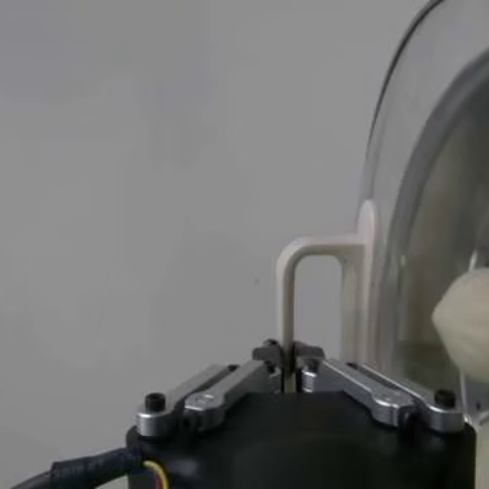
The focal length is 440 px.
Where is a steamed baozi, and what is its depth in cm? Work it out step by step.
Location: (485, 318)
Edges: (484, 269), (484, 382)
Size in the image = 382 - 269 = 113 px
Real size ≈ 7.3 cm
Distance = focal length · real size / size in the image = 440 · 7.3 / 113 = 28.4 cm
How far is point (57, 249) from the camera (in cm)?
58.8
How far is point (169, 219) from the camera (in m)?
0.569
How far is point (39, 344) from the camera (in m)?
0.613
